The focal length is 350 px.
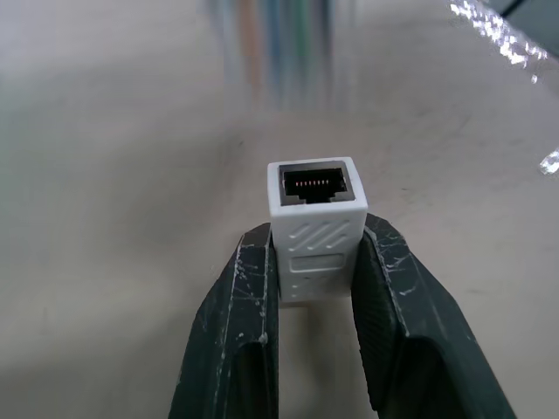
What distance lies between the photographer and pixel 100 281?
100 millimetres

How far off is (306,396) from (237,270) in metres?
0.04

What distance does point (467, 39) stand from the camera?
0.18 metres

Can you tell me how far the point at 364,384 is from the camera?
0.267 ft

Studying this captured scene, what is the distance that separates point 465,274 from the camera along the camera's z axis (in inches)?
3.82

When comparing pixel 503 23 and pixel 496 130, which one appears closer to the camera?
pixel 496 130

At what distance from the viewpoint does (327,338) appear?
0.291ft

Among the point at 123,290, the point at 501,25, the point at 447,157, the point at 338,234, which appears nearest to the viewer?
the point at 338,234

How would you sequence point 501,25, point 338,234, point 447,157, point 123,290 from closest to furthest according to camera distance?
point 338,234 < point 123,290 < point 447,157 < point 501,25

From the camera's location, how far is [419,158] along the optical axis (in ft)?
0.41

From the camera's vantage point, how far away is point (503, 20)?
0.19 meters

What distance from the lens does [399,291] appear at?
0.207 feet

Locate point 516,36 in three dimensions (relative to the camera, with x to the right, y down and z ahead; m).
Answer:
(0.123, -0.091, 0.177)

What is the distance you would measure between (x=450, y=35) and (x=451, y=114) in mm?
69

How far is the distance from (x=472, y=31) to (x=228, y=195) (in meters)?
0.16

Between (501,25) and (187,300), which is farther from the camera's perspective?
(501,25)

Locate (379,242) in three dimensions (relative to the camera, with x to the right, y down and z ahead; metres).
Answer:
(0.022, 0.007, 0.077)

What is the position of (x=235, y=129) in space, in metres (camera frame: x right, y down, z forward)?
(-0.018, -0.032, 0.137)

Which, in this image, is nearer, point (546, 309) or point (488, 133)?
point (546, 309)

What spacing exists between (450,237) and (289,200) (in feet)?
0.19

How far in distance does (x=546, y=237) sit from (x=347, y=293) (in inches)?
2.63

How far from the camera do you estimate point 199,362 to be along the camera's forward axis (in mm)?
57

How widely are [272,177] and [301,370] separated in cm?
4.8
